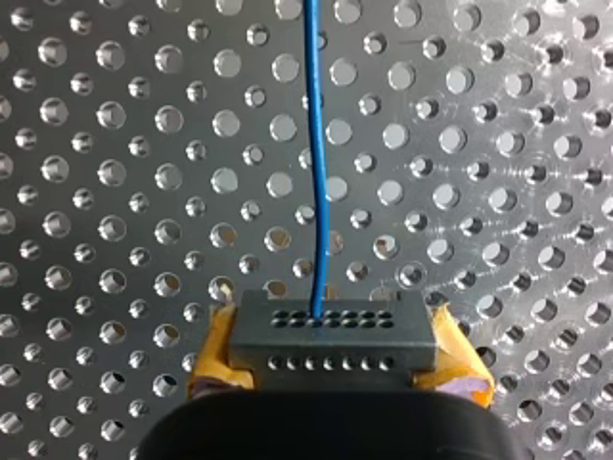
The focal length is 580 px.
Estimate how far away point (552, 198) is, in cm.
21.3
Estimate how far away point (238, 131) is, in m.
0.203
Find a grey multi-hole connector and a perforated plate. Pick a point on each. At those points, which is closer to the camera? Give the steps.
Grey multi-hole connector: pixel (359, 349), depth ≈ 10.8 cm
Perforated plate: pixel (525, 117), depth ≈ 20.2 cm
Comparison: 10.8 < 20.2
Closer: grey multi-hole connector
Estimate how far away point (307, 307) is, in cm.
12.0
